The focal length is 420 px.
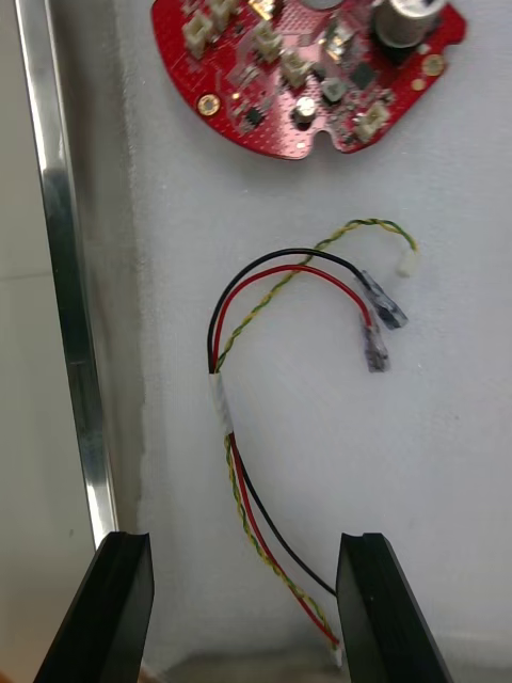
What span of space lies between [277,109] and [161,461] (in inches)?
5.36

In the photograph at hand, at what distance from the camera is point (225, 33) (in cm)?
12.5

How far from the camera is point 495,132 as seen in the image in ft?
0.43

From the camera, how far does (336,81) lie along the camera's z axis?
12.6 cm

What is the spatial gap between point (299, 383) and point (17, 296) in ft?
0.40

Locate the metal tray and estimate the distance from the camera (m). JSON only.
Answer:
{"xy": [63, 267], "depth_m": 0.138}

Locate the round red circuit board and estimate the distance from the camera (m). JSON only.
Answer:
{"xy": [304, 65], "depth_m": 0.124}

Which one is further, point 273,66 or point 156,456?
point 156,456

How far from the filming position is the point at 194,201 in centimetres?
15.0

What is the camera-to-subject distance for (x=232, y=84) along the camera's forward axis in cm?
12.8

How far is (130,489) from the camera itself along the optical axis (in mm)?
173

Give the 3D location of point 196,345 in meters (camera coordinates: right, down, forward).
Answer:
(-0.019, 0.002, 0.161)

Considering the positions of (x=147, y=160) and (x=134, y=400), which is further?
(x=134, y=400)

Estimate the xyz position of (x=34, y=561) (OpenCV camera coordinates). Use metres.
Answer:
(-0.106, 0.110, 0.208)

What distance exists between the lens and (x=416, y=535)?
163mm

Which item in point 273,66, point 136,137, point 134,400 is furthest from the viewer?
point 134,400

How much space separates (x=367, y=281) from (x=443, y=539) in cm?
10.5

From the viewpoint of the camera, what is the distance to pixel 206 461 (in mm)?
170

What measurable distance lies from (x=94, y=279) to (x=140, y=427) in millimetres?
62
